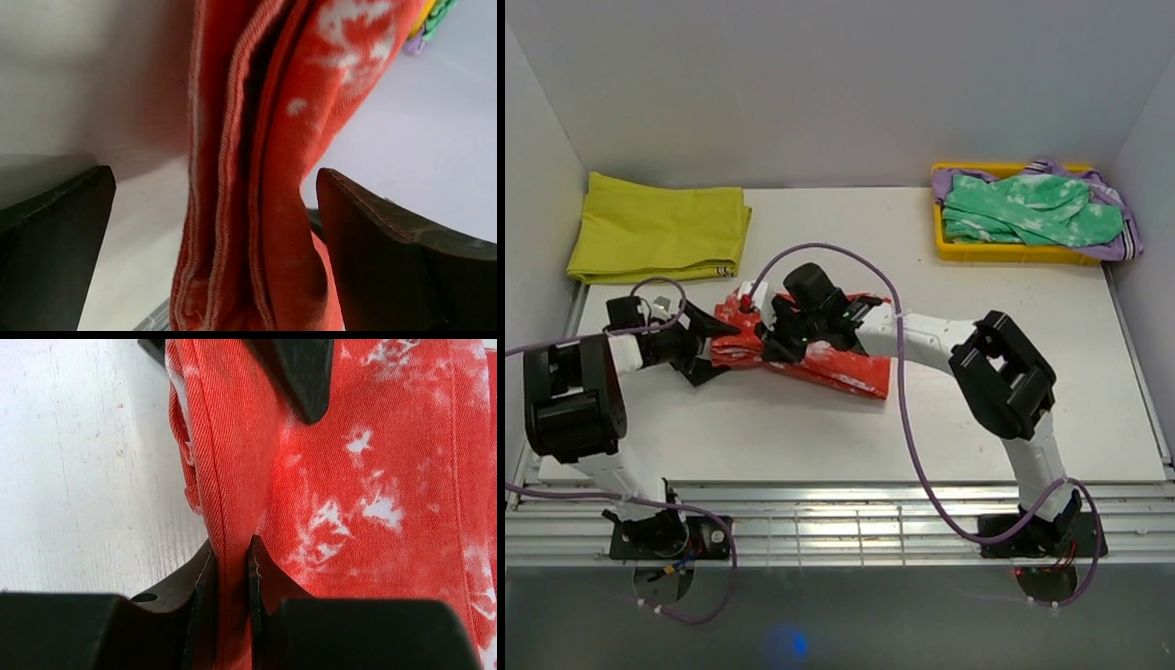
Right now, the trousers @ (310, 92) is 6 cm from the gripper tips.
